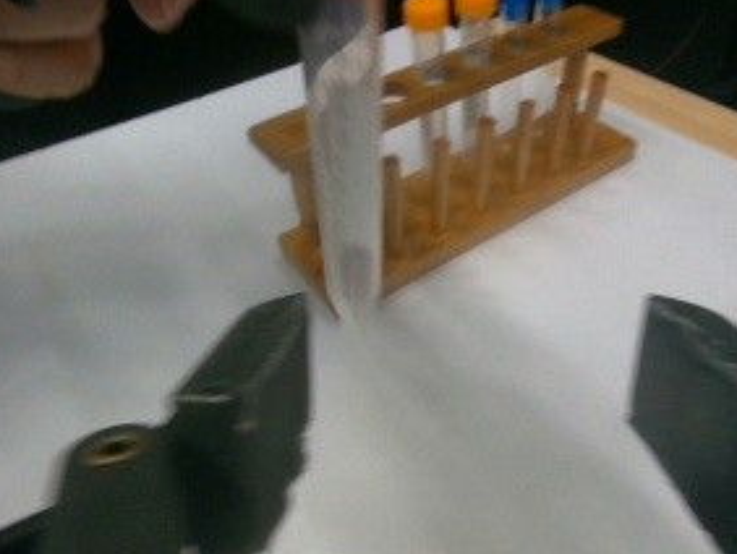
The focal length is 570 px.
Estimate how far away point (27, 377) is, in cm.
28.2
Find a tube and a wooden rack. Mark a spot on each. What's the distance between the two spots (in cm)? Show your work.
Tube: pixel (341, 160), depth ≈ 12.6 cm
Wooden rack: pixel (479, 160), depth ≈ 30.8 cm
Offset across the image ≈ 6.8 cm
Depth offset = 30.8 − 12.6 = 18.2 cm
Straight-line distance = √(offset across the image² + depth offset²) = √(6.8² + 18.2²) = 19.4 cm
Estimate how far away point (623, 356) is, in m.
0.28
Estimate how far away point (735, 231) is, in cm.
34.2
